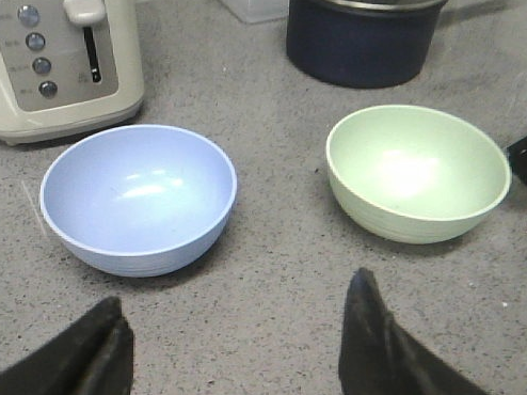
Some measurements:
Along the approach axis, how far is the green bowl at pixel (418, 174) ahead of the jaws? Answer in cm. 34.0
In order to align with the toaster, should the arm translate left or right? left
From this vantage point, how far off is the toaster? Answer in cm. 40.9
Camera view: the green bowl at pixel (418, 174) left or right of the gripper? right
How deep is the blue bowl at pixel (138, 198) relative to the fingertips, in the gripper's pointing direction? Answer in cm. 29.9
Should the end effector go left or right so it's aligned with the blue bowl at pixel (138, 198)? left
